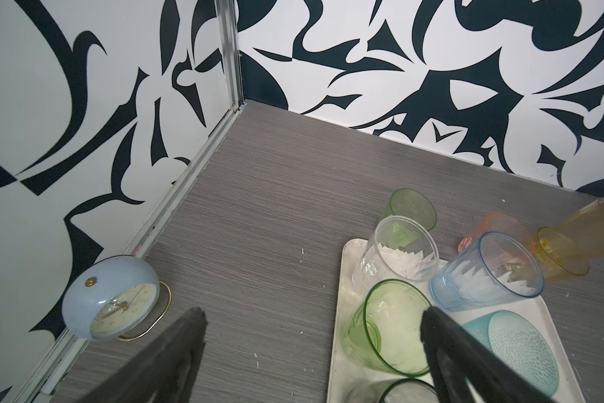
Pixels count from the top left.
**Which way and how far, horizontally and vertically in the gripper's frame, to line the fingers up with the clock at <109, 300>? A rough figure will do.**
22 centimetres to the left, 12 centimetres down

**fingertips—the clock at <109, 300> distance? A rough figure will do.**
27 centimetres

